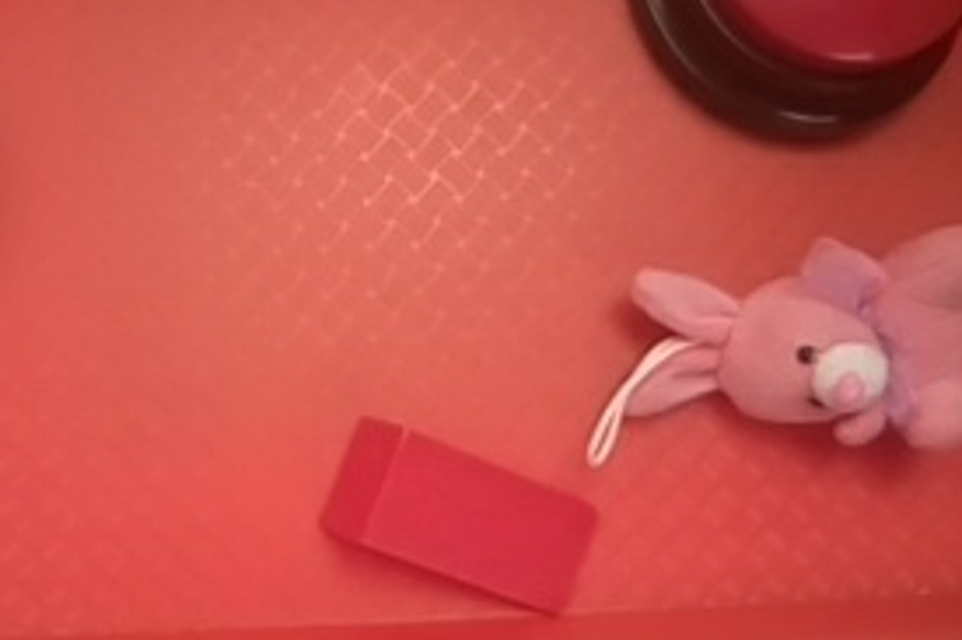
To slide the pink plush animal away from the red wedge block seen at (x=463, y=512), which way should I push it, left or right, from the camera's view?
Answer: right
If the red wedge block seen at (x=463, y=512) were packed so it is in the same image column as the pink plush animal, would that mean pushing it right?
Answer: yes
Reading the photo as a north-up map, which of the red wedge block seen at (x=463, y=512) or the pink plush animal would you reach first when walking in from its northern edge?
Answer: the pink plush animal
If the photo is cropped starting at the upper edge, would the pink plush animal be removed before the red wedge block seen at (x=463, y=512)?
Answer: yes
